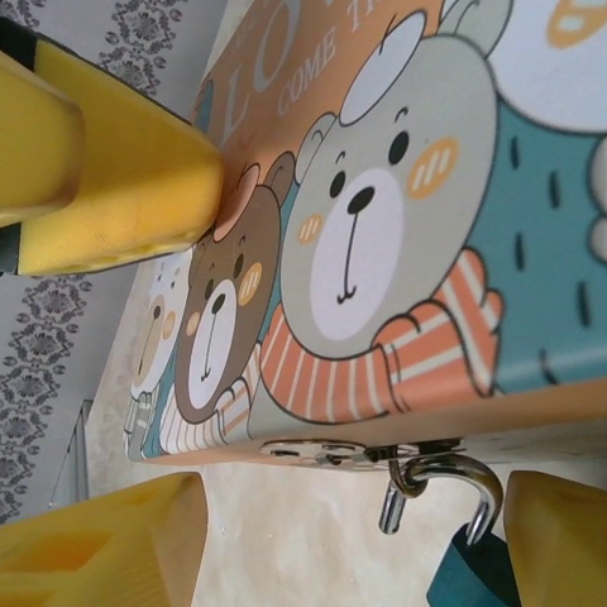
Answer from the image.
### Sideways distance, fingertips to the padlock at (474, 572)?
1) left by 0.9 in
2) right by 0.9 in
2)

